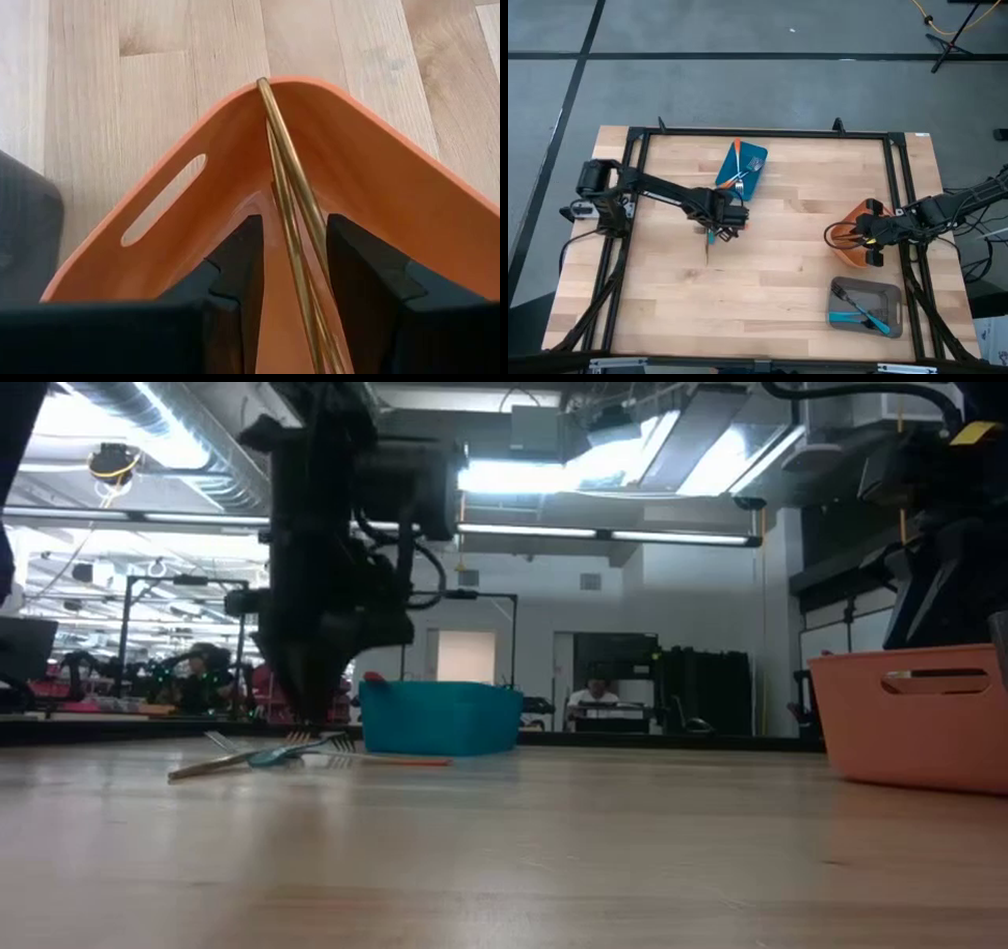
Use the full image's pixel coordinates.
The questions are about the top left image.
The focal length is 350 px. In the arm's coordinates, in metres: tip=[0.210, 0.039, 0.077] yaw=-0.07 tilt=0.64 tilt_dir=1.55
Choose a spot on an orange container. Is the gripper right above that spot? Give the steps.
Orange container: pixel (433, 202)
Spot straight below the gripper: (285, 258)
Offset right in the picture ≈ 0.058 m
Offset up in the picture ≈ 0.018 m
Picture right, in the arm's axes = (cos(yaw), sin(yaw)) = (cos(-0.07), sin(-0.07)) = (0.998, -0.070)
Picture up, in the arm's axes = (-sin(yaw), cos(yaw)) = (0.070, 0.998)
Move = offset right × picture right + offset up × picture up = 0.058 × (0.998, -0.070) + 0.018 × (0.070, 0.998) = (0.059, 0.014) m
Target = tip + move = (0.210, 0.039) + (0.059, 0.014) = (0.269, 0.053) m
Distance to move = √(0.059² + 0.014²) = 0.061 m
Lined up (within 0.02 m)? 0.061 ≥ 0.02, so no
